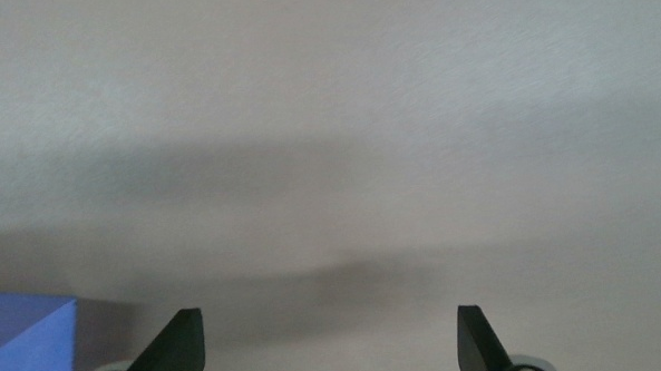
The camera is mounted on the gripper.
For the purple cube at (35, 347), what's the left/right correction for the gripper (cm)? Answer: 13.9 to the left
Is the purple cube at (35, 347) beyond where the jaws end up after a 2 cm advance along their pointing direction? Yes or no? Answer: Yes
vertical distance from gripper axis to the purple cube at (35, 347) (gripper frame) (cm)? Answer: 3.2 down
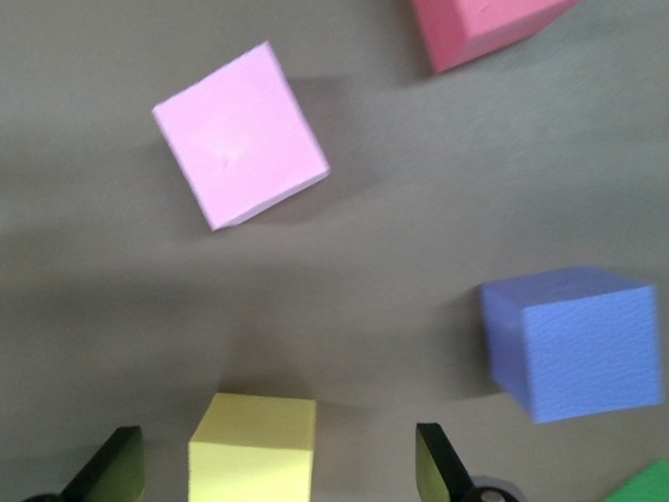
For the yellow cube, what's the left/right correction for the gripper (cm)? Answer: 1.9 to the left
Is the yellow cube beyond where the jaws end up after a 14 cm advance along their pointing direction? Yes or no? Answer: No
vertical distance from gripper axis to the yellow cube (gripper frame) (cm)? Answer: 5.8 down
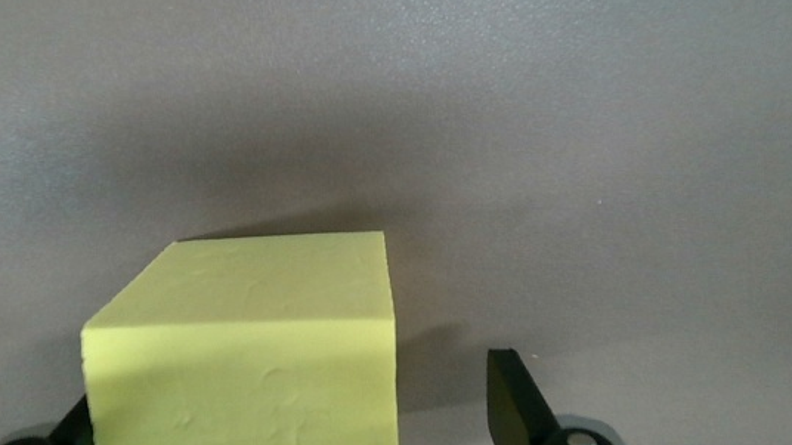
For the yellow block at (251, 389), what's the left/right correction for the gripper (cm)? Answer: 0.9 to the left
